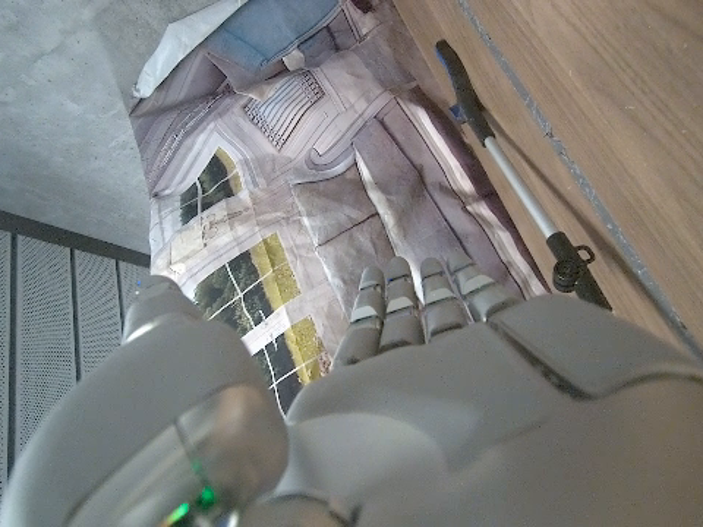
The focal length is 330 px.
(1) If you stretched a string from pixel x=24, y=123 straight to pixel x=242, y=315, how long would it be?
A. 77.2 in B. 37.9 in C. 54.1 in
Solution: B
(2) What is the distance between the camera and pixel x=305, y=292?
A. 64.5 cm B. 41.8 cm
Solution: A
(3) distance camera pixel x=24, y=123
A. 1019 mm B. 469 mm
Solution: A
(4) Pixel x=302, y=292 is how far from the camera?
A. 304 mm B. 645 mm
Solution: B
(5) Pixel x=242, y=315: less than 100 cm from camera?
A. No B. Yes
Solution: B
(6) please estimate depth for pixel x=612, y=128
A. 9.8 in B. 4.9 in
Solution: A
